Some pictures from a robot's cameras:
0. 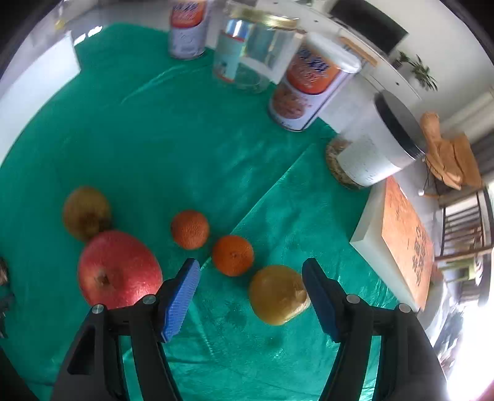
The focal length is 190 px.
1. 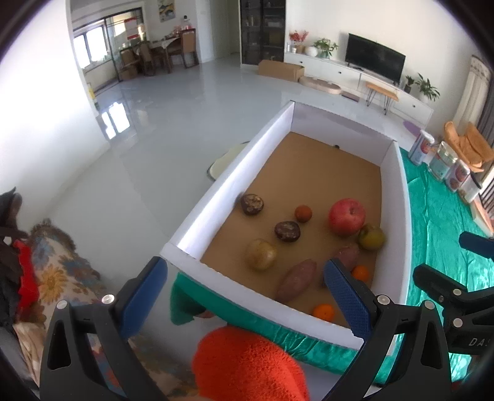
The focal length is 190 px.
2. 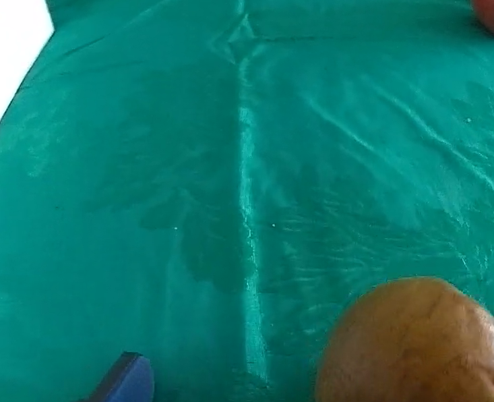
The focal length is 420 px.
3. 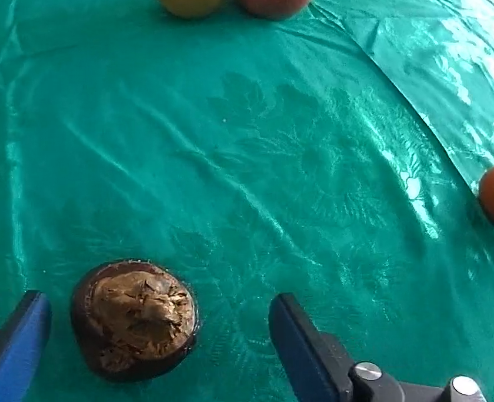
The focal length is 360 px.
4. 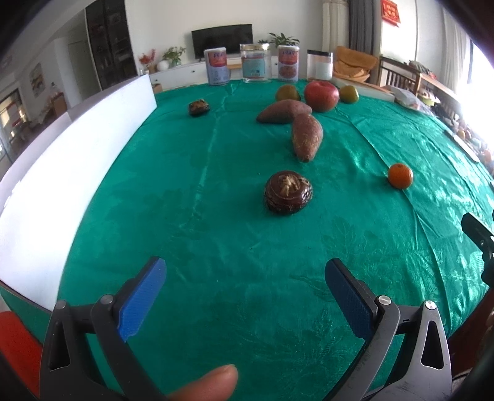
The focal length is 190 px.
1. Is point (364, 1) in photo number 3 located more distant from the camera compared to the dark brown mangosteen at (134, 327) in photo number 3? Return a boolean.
True
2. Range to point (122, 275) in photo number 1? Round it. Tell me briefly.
Maybe 0.79 metres.
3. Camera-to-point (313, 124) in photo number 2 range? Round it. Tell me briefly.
Close to 0.18 metres.
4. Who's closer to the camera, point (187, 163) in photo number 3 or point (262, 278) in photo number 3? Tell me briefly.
Pretty sure it's point (262, 278) in photo number 3.
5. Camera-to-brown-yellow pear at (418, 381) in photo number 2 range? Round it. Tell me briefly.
That's 0.07 metres.
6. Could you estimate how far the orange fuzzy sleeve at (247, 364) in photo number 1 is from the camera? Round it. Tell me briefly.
Its depth is about 0.18 metres.
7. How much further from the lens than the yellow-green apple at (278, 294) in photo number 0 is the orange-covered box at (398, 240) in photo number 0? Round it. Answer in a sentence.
The orange-covered box at (398, 240) in photo number 0 is 0.06 metres farther back.
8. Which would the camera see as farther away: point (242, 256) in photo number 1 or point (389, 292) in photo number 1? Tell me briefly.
Point (242, 256) in photo number 1.
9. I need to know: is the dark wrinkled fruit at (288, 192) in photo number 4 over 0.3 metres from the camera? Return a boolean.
False
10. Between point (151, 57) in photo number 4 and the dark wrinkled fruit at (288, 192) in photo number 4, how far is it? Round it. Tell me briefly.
It's about 3.27 metres.
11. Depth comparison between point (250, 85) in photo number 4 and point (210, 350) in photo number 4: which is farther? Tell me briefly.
That would be point (250, 85) in photo number 4.
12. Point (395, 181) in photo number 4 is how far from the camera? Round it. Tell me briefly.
Close to 0.17 metres.
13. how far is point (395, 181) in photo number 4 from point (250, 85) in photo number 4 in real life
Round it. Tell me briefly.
Around 0.45 metres.
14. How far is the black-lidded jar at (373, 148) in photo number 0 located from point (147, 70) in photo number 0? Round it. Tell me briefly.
0.33 metres
